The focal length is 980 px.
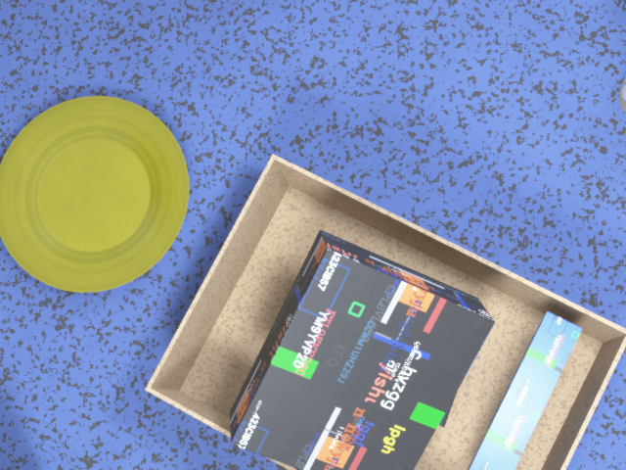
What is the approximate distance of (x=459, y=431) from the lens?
3.344 ft

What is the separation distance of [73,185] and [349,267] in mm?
419

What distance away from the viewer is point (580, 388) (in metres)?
1.014

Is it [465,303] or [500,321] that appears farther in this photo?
[500,321]

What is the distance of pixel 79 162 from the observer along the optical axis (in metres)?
1.113

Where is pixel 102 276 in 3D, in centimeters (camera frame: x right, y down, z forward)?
(-23.1, 4.6, 107.7)

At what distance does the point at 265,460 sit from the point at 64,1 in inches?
22.76

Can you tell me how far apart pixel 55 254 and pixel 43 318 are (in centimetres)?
7.3

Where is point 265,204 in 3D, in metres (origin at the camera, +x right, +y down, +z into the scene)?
(-0.049, -0.032, 1.022)

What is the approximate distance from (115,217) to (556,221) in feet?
1.580

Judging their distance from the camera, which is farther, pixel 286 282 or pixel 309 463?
pixel 286 282

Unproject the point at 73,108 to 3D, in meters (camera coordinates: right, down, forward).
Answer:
(-0.271, -0.143, 1.113)

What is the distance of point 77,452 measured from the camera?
1.059 meters

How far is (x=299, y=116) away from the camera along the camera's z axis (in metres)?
1.100

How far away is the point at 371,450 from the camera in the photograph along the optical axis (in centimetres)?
88.4

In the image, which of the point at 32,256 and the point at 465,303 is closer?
the point at 465,303

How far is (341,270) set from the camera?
830mm

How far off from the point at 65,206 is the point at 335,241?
1.269 ft

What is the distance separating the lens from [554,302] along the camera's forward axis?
938mm

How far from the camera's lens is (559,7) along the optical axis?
109.1 cm

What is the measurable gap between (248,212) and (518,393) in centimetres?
31.1
